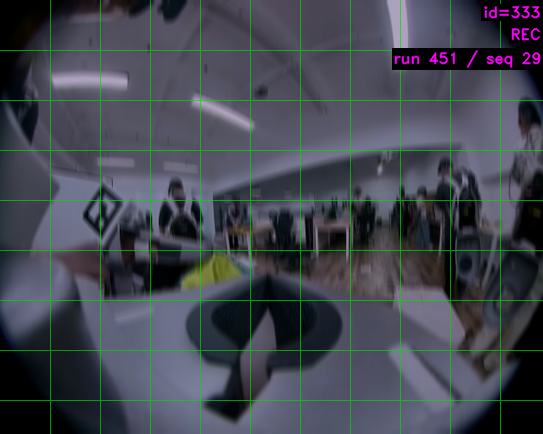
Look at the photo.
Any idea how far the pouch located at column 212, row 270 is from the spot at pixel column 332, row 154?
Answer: 3.00 meters
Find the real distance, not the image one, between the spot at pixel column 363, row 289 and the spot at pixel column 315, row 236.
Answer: 1.60 meters
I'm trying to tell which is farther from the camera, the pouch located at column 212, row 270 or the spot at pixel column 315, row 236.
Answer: The spot at pixel column 315, row 236
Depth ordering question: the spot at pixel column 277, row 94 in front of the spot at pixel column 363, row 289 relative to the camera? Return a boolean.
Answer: False
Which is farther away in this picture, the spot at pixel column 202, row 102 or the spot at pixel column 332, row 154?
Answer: The spot at pixel column 332, row 154
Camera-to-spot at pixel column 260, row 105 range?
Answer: 2.38 meters
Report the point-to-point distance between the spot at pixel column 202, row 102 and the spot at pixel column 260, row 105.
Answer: 1.58 meters
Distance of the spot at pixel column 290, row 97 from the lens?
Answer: 2.21 meters
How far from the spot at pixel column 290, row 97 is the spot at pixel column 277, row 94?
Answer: 0.29 meters
